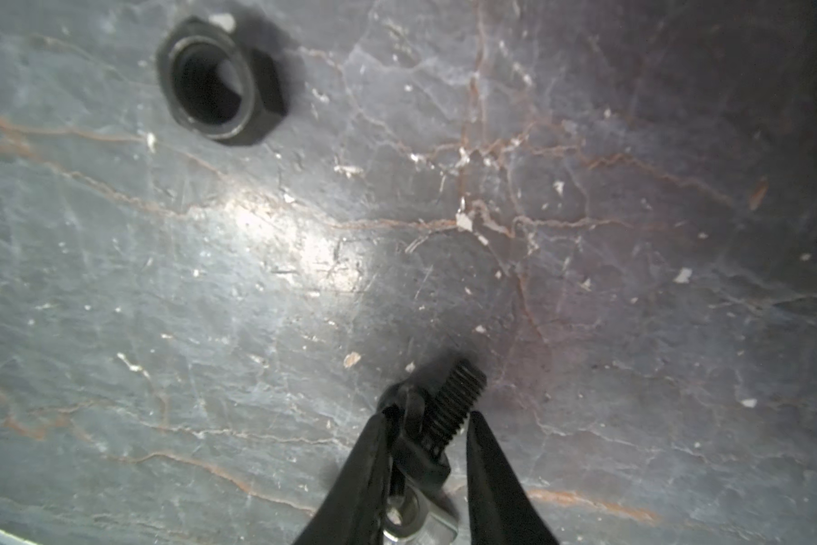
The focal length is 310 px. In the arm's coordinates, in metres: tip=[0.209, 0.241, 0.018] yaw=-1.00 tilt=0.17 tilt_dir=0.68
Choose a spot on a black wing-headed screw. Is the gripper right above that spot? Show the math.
Black wing-headed screw: at (455, 401)
Where the gripper would land: (430, 438)
Error right in the picture ≈ 0.008 m
Error up in the picture ≈ 0.012 m
Picture right, in the arm's axes = (cos(yaw), sin(yaw)) = (cos(-1.00), sin(-1.00)) = (0.540, -0.841)
Picture up, in the arm's axes = (-sin(yaw), cos(yaw)) = (0.841, 0.540)
Move = error right × picture right + error up × picture up = 0.008 × (0.540, -0.841) + 0.012 × (0.841, 0.540) = (0.014, 0.000) m
New position = tip + move = (0.209, 0.241) + (0.014, 0.000) = (0.223, 0.241) m
Distance to move = √(0.014² + 0.000²) = 0.014 m
Lined up (within 0.02 m)? 0.014 < 0.02, so yes
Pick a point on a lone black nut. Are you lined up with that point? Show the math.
Lone black nut: at (219, 81)
Where the gripper would land: (430, 438)
Error right in the picture ≈ -0.049 m
Error up in the picture ≈ 0.093 m
Picture right, in the arm's axes = (cos(yaw), sin(yaw)) = (cos(-1.00), sin(-1.00)) = (0.540, -0.841)
Picture up, in the arm's axes = (-sin(yaw), cos(yaw)) = (0.841, 0.540)
Move = error right × picture right + error up × picture up = -0.049 × (0.540, -0.841) + 0.093 × (0.841, 0.540) = (0.052, 0.091) m
New position = tip + move = (0.209, 0.241) + (0.052, 0.091) = (0.261, 0.332) m
Distance to move = √(0.052² + 0.091²) = 0.105 m
Lined up (within 0.02 m)? 0.105 ≥ 0.02, so no
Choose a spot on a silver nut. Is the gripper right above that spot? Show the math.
Silver nut: at (415, 513)
Where the gripper would land: (430, 438)
Error right in the picture ≈ -0.005 m
Error up in the picture ≈ -0.032 m
Picture right, in the arm's axes = (cos(yaw), sin(yaw)) = (cos(-1.00), sin(-1.00)) = (0.540, -0.841)
Picture up, in the arm's axes = (-sin(yaw), cos(yaw)) = (0.841, 0.540)
Move = error right × picture right + error up × picture up = -0.005 × (0.540, -0.841) + (-0.032) × (0.841, 0.540) = (-0.030, -0.013) m
New position = tip + move = (0.209, 0.241) + (-0.030, -0.013) = (0.179, 0.228) m
Distance to move = √((-0.030)² + (-0.013)²) = 0.033 m
Lined up (within 0.02 m)? 0.033 ≥ 0.02, so no
